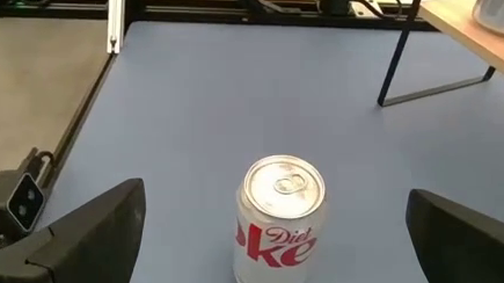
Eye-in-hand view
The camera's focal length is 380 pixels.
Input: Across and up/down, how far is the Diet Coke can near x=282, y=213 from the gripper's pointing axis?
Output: It's 1.0cm to the right and 7.2cm down.
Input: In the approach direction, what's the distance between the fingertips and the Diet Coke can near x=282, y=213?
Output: The Diet Coke can near x=282, y=213 is 11.3cm ahead.
